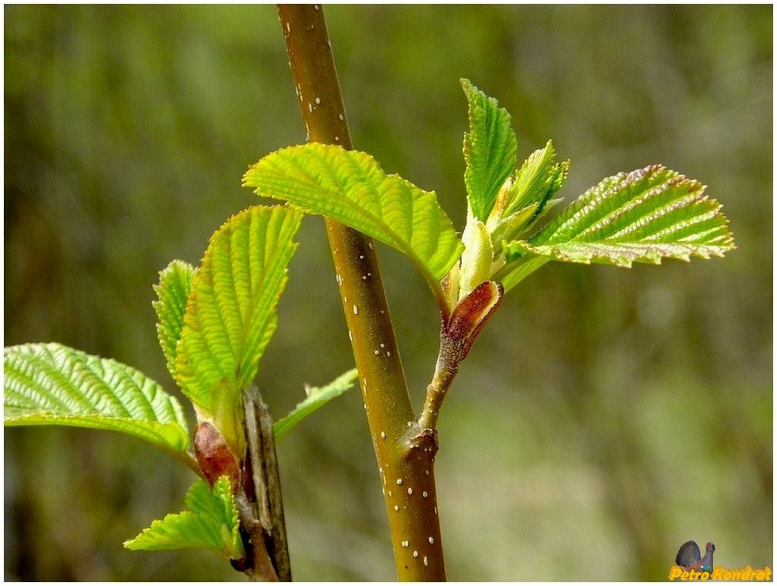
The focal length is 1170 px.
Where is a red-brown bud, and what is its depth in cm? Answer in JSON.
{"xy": [214, 455], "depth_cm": 14.4}
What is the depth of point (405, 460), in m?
0.14
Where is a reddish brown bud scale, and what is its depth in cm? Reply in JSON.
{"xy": [470, 318], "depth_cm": 13.3}
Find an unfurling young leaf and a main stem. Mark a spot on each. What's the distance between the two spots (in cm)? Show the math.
Unfurling young leaf: pixel (233, 311), depth: about 14.2 cm
Main stem: pixel (372, 320), depth: about 13.7 cm
Difference across the image: about 1.7 cm
Depth difference = 14.2 - 13.7 = 0.5 cm
Distance = sqrt(difference across the image^2 + depth difference^2) = sqrt(1.7^2 + 0.5^2) = 1.8 cm
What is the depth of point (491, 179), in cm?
14.0
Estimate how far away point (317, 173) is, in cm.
12.5
